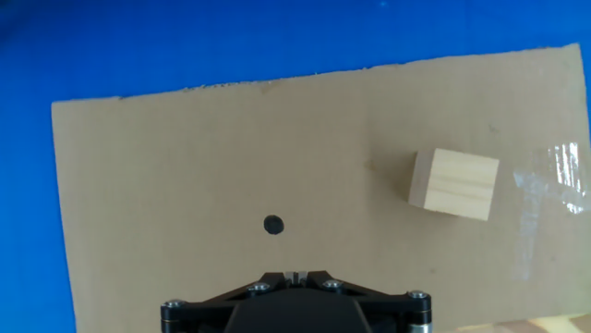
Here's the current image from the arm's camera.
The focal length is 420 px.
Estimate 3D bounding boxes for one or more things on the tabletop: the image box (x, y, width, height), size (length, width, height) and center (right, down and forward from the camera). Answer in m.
wooden block: [409, 149, 90, 71], [0.067, 0.058, 0.063], [0.153, 0.016, 0.422] m

